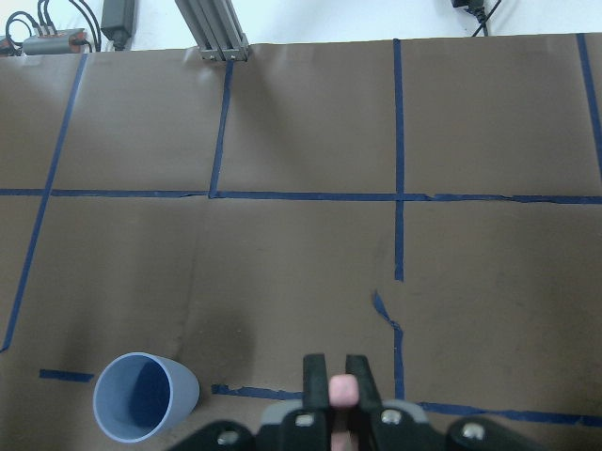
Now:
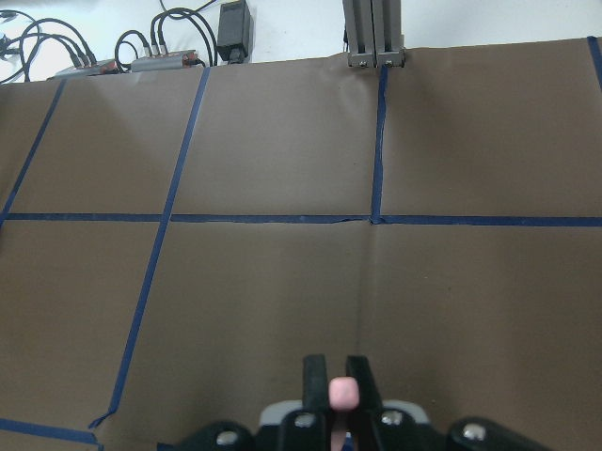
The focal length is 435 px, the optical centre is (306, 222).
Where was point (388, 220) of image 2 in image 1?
[221, 195]
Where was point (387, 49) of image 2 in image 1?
[229, 46]
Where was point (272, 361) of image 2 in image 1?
[126, 306]
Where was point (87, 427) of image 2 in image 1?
out of view
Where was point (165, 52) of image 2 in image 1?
[53, 32]
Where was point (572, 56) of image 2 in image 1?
[379, 56]
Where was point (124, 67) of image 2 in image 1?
[17, 45]
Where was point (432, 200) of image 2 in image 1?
[256, 179]
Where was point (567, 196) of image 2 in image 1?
[353, 177]
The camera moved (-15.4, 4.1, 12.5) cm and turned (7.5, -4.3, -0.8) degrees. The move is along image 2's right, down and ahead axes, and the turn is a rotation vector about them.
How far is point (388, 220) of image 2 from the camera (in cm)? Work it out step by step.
Match in image 1: (221, 195)
Lens distortion: small
Without the rotation = (221, 195) rotated by (-7.5, 4.3, 0.8) degrees = (254, 251)
Disparity in x = 254 - 388 = -134 px
Pixels from centre = 254 - 306 = -52 px
Depth = (focal length × move right - pixels from centre × move ahead) / disparity = (435 × (-15.4) - (-52) × 12.5) / (-134) = (-6699 - (-650)) / (-134) = -6049 / (-134) = 45.1 cm
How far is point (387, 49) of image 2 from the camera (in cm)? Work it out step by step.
Match in image 1: (229, 46)
Lens distortion: small
Without the rotation = (229, 46) rotated by (-7.5, 4.3, 0.8) degrees = (267, 110)
Disparity in x = 267 - 387 = -120 px
Pixels from centre = 267 - 306 = -39 px
Depth = (focal length × move right - pixels from centre × move ahead) / disparity = (435 × (-15.4) - (-39) × 12.5) / (-120) = (-6699 - (-487.5)) / (-120) = -6211.5 / (-120) = 51.8 cm
